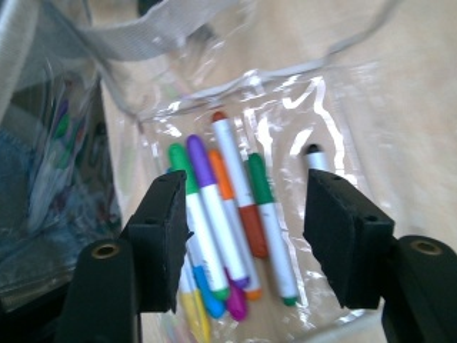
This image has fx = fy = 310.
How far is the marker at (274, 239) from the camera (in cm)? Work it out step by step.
Physical size ≈ 13.5 cm
Edge pixels: (253, 153), (291, 304)
Size in the image = √((291 - 253)² + (304 - 153)²) = 156 px
Distance = focal length · physical size / size in the image = 310 · 13.5 / 156 = 26.8 cm
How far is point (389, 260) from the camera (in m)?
0.069
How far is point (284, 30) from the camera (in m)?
0.313
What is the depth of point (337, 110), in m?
0.303
